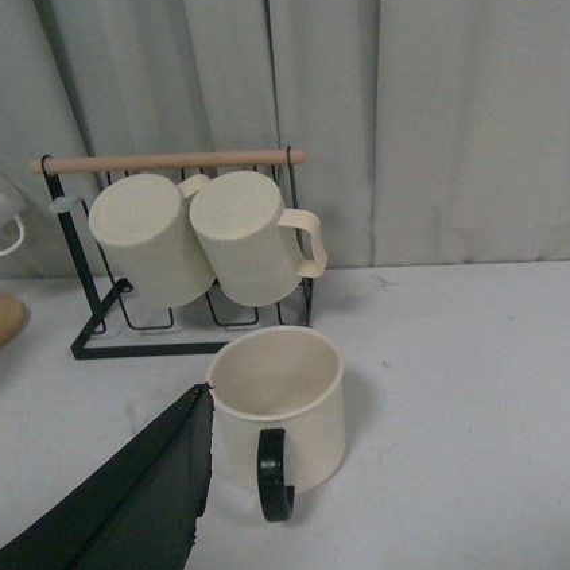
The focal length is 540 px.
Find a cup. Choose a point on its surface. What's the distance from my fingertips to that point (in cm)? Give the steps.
Where the fingertips would meet: at (409, 387), depth: about 10.0 cm
Cup: at (275, 380), depth: about 43.6 cm
Ahead = object depth - fingertip depth = 43.6 - 10.0 = 33.6 cm
Right of the fingertips: about -8.2 cm
Down from the fingertips: about 7.0 cm
Straight-line distance = sqrt(ahead^2 + right^2 + down^2) = sqrt(33.6^2 + (-8.2)^2 + 7.0^2) = 35.3 cm
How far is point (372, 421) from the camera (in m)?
0.441
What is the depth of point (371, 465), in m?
0.403
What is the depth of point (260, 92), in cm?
50.2
